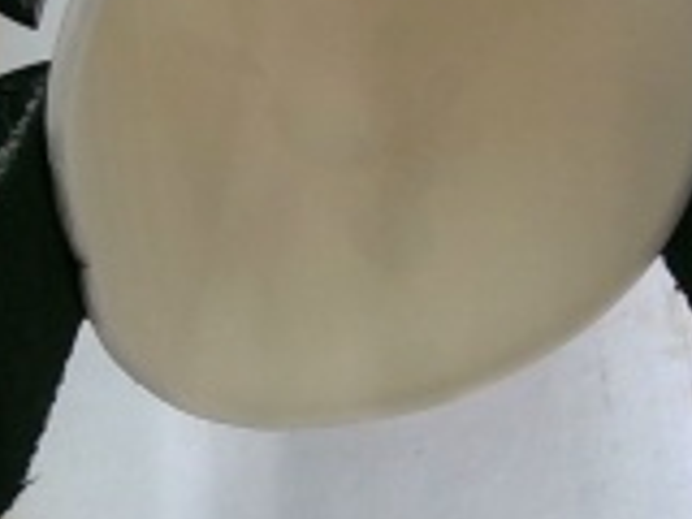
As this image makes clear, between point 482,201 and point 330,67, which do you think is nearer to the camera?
point 482,201

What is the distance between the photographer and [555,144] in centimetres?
11.2

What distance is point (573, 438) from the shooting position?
0.234 m

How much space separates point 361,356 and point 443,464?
0.122 meters

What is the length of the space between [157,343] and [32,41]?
0.149 meters

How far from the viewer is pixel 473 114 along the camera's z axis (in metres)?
0.125

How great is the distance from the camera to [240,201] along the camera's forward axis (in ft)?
0.402

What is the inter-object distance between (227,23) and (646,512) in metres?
0.160

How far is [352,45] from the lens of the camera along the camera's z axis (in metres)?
0.145

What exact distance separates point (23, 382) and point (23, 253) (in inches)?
0.45

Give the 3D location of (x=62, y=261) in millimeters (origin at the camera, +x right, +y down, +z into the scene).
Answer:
(-28, 0, 90)

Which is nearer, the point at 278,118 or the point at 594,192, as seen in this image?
the point at 594,192

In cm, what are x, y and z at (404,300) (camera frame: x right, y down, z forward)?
(0.7, 0.5, 12.0)

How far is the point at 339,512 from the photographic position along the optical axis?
224 mm

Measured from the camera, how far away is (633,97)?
100mm

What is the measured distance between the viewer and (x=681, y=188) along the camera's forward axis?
100 mm

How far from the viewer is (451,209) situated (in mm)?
124

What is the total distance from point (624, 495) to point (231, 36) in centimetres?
15.3

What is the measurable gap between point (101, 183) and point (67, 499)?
14.2 centimetres

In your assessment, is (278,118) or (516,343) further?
(278,118)

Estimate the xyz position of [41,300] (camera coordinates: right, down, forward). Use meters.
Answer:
(-0.028, 0.004, 0.086)
